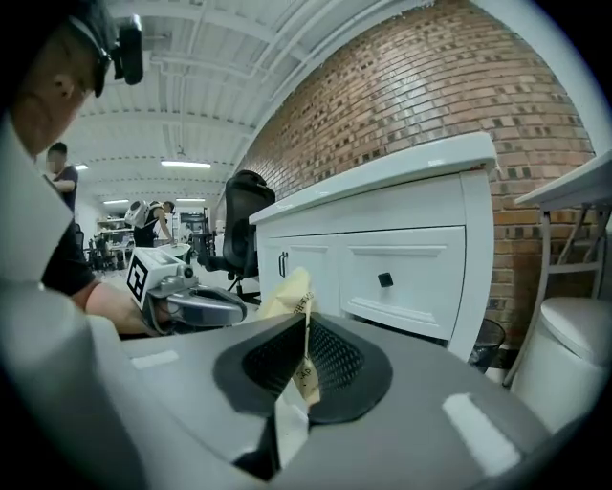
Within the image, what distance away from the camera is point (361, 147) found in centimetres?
73.5

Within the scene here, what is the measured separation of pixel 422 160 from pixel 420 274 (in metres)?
0.204

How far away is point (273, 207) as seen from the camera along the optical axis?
0.602m

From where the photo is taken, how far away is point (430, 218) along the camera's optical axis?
0.209 metres

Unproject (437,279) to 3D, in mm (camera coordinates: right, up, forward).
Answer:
(234, -65, 203)

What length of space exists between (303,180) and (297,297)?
4.002 feet

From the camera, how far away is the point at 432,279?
8.30 inches

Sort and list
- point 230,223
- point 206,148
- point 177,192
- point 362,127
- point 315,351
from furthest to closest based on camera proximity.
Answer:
1. point 177,192
2. point 206,148
3. point 230,223
4. point 362,127
5. point 315,351

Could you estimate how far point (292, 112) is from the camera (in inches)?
48.49

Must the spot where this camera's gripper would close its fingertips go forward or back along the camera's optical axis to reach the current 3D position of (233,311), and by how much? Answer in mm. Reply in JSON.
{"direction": "forward", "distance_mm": 54}

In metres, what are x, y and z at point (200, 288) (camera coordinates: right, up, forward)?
(-0.174, -0.074, 0.199)

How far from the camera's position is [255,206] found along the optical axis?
1037 millimetres

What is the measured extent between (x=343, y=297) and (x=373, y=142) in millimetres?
826

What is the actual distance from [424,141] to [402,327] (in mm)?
770

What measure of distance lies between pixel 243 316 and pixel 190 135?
3.723 metres

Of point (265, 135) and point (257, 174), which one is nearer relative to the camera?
point (257, 174)

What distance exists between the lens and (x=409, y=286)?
0.813 ft

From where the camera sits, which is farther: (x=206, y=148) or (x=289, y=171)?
(x=206, y=148)

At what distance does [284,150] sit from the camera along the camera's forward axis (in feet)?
4.564

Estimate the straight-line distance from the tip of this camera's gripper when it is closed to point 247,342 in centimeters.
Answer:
5.3

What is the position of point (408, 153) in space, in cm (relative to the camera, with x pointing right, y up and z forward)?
(17.7, 15.7, 19.7)

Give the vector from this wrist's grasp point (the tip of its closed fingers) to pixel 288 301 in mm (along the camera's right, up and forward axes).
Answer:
(-8, 6, 5)

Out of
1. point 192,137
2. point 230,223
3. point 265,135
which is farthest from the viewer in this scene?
point 192,137

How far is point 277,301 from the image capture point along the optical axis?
0.112m

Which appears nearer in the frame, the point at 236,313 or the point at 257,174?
the point at 236,313

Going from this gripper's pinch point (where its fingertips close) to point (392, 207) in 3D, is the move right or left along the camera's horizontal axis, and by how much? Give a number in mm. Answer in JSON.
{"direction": "right", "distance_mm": 181}

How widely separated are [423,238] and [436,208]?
60mm
